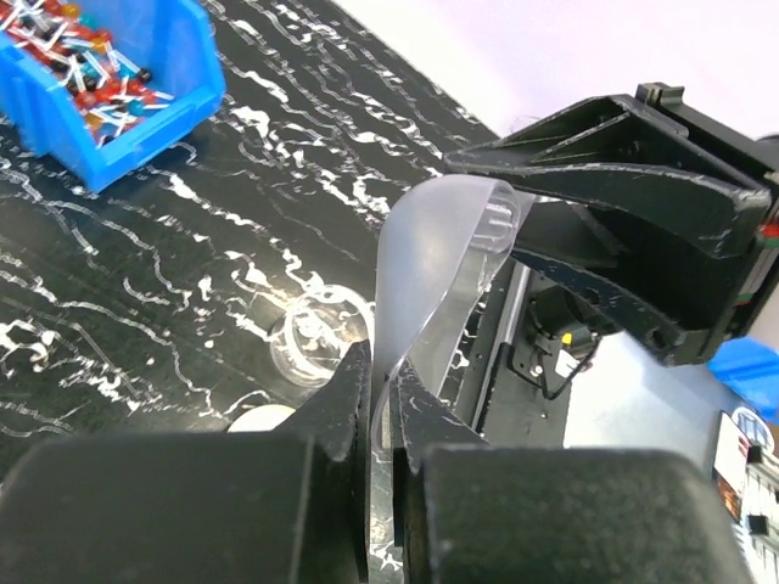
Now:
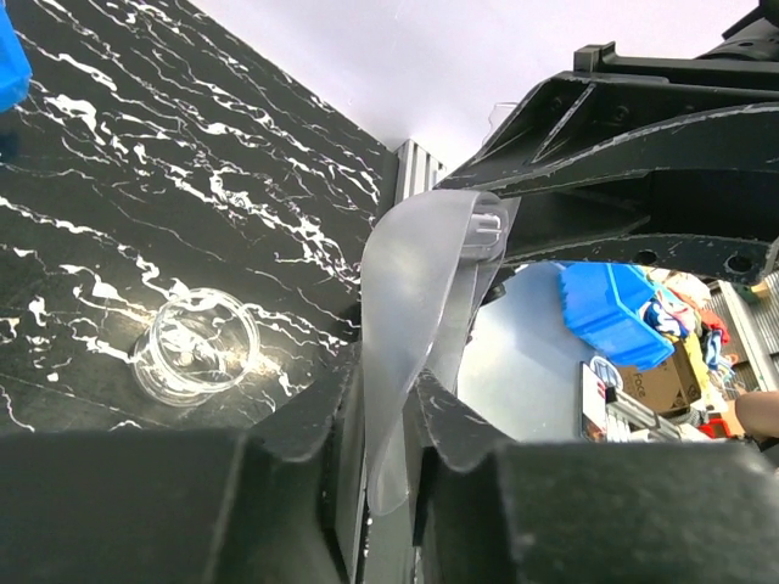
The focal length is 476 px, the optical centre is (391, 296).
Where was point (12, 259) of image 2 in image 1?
[192, 243]
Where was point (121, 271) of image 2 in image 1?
[270, 261]
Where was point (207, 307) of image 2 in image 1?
[336, 301]
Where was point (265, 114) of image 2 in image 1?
[412, 125]
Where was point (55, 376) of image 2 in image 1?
[211, 343]
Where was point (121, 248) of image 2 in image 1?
[272, 241]
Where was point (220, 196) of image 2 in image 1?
[361, 200]
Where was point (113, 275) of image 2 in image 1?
[264, 264]
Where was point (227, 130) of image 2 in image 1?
[374, 139]
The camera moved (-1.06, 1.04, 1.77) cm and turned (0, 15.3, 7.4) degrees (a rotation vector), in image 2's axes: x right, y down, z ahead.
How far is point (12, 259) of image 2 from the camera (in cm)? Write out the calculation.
In image 1: (192, 243)
Lens distortion: small
Corrected for the turn = (192, 243) rotated by (0, -15.3, -7.4) degrees = (13, 274)
Disparity in y = 274 - 259 = 15 px
Pixels from centre = 274 - 296 = -22 px
Depth = (focal length * move down - pixels from centre * move ahead) / disparity = (476 * 1.04 - (-22) * 1.77) / 15 = (495.04 - (-38.94)) / 15 = 533.98 / 15 = 35.6 cm
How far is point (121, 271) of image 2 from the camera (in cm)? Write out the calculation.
In image 1: (270, 261)
Lens distortion: small
Corrected for the turn = (270, 261) rotated by (0, -15.3, -7.4) degrees = (117, 284)
Disparity in y = 284 - 271 = 13 px
Pixels from centre = 284 - 296 = -12 px
Depth = (focal length * move down - pixels from centre * move ahead) / disparity = (476 * 1.04 - (-12) * 1.77) / 13 = (495.04 - (-21.24)) / 13 = 516.28 / 13 = 39.7 cm
